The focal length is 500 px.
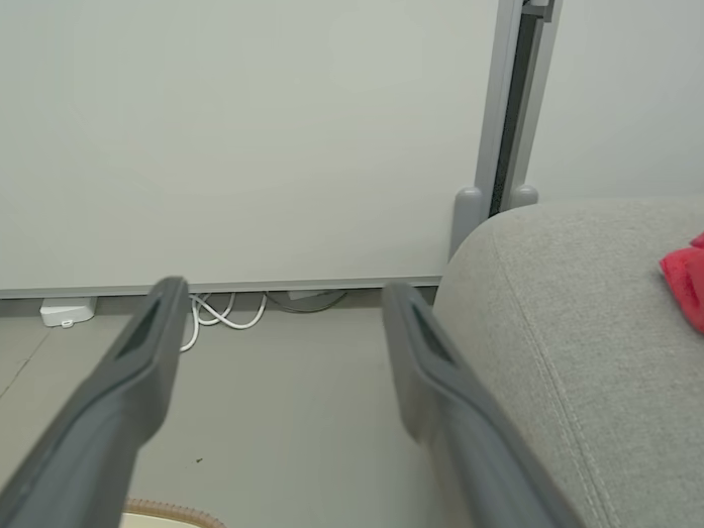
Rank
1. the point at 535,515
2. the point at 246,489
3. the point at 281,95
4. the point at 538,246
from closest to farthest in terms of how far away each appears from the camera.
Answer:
the point at 535,515 < the point at 538,246 < the point at 246,489 < the point at 281,95

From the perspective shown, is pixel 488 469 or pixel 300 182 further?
pixel 300 182

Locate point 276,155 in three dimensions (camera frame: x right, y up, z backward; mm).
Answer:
(-113, 158, -717)

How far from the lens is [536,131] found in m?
0.723

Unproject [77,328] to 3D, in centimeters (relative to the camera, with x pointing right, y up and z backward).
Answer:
(-50.7, -12.0, -85.1)

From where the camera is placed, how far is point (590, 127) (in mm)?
720

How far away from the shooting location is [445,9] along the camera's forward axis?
62.7 centimetres

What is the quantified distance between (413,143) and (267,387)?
42.1 centimetres

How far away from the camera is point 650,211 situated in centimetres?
45.7

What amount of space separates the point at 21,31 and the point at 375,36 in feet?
1.526

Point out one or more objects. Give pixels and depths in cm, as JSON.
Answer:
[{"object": "seat", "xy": [656, 434], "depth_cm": 26.7}]

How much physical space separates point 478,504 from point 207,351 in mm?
794

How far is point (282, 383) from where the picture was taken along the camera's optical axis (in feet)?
2.471

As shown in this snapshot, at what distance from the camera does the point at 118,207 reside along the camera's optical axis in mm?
747

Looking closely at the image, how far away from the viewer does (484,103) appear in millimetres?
696

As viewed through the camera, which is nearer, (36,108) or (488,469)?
(488,469)

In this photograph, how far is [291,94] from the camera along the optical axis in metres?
0.670

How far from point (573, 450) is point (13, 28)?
2.515 ft
